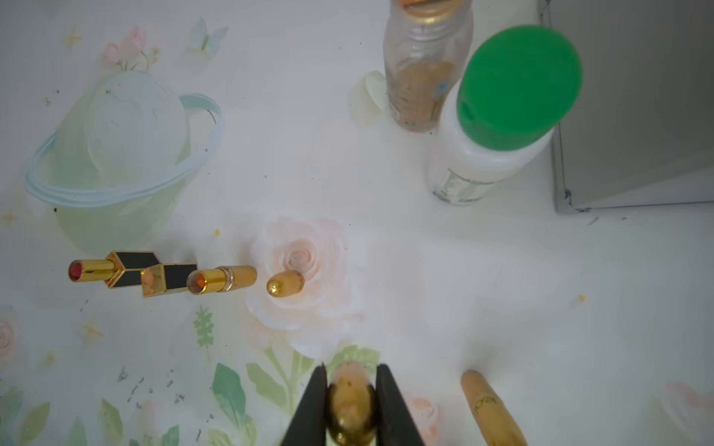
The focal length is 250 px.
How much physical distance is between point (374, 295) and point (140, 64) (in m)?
0.345

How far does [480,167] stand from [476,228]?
3.33 inches

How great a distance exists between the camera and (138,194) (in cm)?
26.5

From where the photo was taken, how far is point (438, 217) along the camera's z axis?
198 millimetres

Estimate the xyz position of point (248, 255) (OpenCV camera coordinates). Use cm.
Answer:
(-9.4, 2.0, 23.2)

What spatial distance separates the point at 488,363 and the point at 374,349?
0.277 feet

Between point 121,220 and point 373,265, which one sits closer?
point 373,265

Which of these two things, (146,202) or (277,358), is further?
(146,202)

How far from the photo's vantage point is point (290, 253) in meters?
0.224

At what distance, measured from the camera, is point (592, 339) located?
17.1 centimetres

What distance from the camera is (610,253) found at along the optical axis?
172mm

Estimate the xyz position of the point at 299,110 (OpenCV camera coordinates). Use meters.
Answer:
(-0.048, -0.107, 0.232)

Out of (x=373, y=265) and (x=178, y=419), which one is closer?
(x=373, y=265)

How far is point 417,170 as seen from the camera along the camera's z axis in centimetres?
20.5

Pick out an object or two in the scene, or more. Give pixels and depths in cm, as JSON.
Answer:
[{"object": "rounded gold lipstick cap", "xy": [350, 401], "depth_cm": 7.8}]

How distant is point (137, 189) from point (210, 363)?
18.7 centimetres

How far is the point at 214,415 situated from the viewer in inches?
9.00

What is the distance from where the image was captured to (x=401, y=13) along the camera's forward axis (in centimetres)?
12.3
